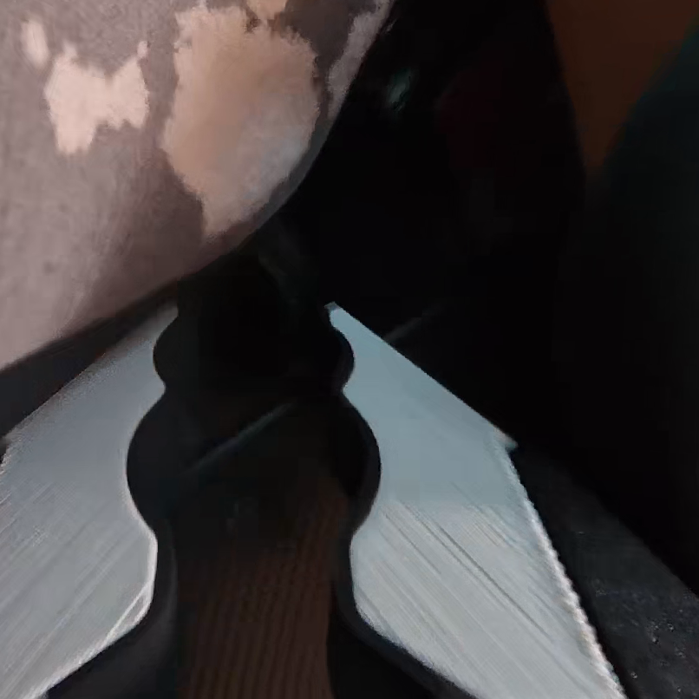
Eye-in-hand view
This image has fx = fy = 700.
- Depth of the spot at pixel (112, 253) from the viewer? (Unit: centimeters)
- 9.0cm
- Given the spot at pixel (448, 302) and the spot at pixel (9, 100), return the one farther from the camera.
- the spot at pixel (448, 302)
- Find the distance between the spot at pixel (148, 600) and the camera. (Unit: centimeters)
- 7.0cm
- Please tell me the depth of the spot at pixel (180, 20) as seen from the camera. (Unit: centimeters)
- 8.0cm
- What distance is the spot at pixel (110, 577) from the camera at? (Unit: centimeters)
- 7.2cm
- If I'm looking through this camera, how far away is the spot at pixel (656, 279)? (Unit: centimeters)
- 8.5cm
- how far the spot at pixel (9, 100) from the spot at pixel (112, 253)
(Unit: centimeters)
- 2.7cm
